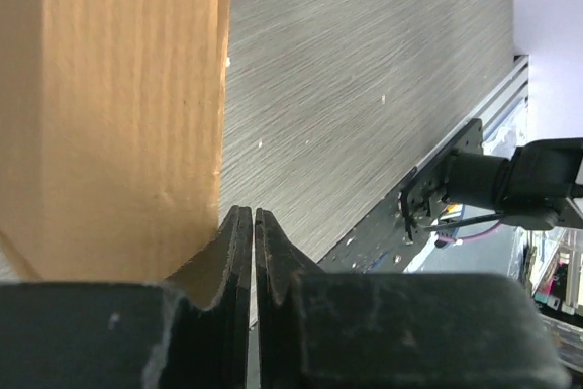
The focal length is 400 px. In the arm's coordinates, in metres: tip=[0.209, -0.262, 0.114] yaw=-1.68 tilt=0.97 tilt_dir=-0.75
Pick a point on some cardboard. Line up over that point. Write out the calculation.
Cardboard: pixel (105, 13)
Going straight down, the gripper lands at: (134, 179)
Offset right in the image ~ -0.051 m
Offset up in the image ~ 0.065 m
Image right, in the arm's axes = (cos(yaw), sin(yaw)) = (cos(-1.68), sin(-1.68)) = (-0.109, -0.994)
Image up, in the arm's axes = (-sin(yaw), cos(yaw)) = (0.994, -0.109)
Move = offset right * image right + offset up * image up = -0.051 * (-0.109, -0.994) + 0.065 * (0.994, -0.109) = (0.070, 0.044) m
Goal = tip + move = (0.209, -0.262) + (0.070, 0.044) = (0.279, -0.218) m
Distance to move = sqrt(0.070**2 + 0.044**2) = 0.083 m
Already lined up (within 0.02 m)? 0.083 >= 0.02, so no
